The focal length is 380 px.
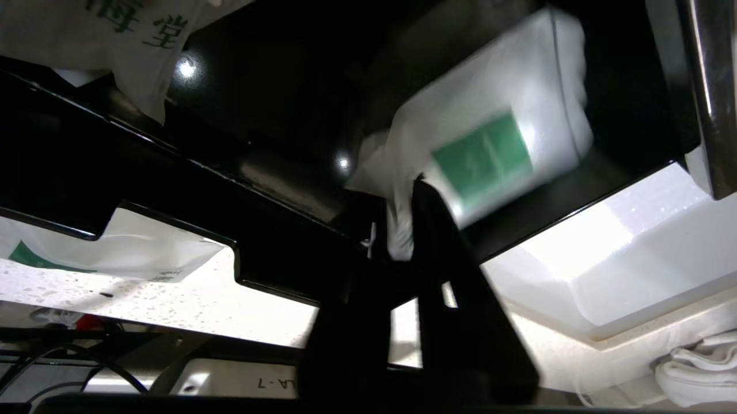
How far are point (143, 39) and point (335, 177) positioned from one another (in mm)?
101

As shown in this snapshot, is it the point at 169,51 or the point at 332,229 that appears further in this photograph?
the point at 332,229

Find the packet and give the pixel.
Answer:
(489, 149)

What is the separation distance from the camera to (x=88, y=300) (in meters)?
0.21

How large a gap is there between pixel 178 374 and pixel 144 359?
0.125 feet

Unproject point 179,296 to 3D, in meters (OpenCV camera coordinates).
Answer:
(-0.114, 0.051, 0.226)

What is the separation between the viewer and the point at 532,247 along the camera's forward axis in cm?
52.1

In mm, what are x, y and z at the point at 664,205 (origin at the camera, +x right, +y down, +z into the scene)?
(407, -10, 514)

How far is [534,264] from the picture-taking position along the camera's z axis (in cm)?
52.9

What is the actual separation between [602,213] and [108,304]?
0.56m

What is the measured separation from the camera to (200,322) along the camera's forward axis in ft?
0.83

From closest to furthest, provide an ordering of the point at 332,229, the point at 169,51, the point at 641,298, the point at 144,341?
the point at 169,51, the point at 332,229, the point at 144,341, the point at 641,298

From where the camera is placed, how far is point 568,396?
692mm

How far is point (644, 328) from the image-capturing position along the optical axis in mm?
495

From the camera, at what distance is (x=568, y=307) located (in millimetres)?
544

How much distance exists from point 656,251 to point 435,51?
1.744 ft

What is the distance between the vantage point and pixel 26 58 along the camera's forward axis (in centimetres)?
8.5

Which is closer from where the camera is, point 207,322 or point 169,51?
point 169,51
